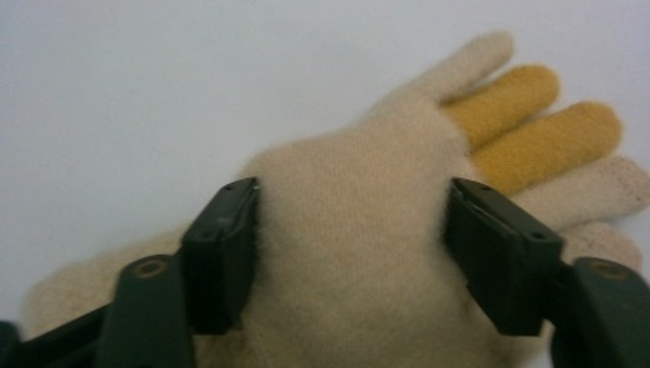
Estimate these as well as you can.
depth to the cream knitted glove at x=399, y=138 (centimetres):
10
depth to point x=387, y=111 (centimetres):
12
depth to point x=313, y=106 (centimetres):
14
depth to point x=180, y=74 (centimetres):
14
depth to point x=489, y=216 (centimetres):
8
